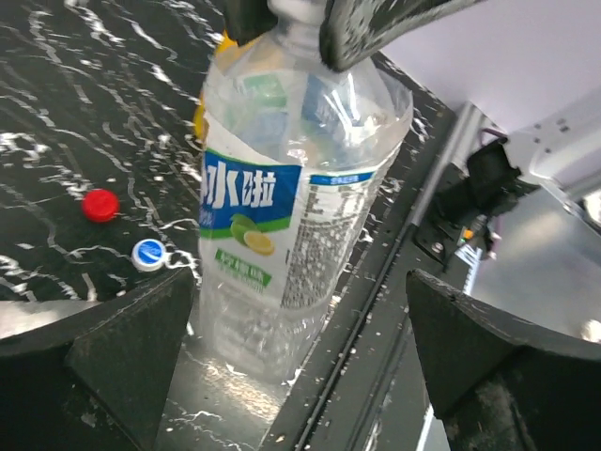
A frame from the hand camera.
The front-to-back separation from pixel [335, 223] back to pixel [205, 415] is 22 cm.
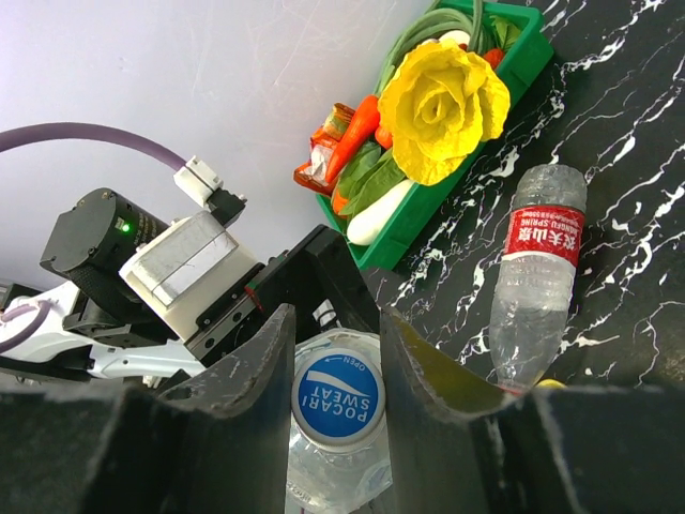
The front-to-back separation from pixel [487, 49] back to pixel [170, 185] is 14 cm.
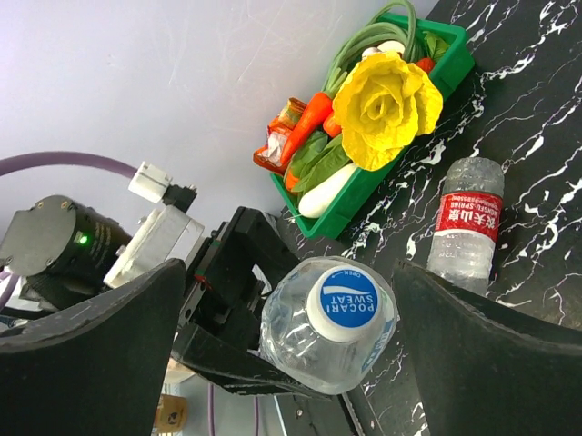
The front-to-back separation from pixel [486, 333] back to pixel [133, 419] is 2 cm.
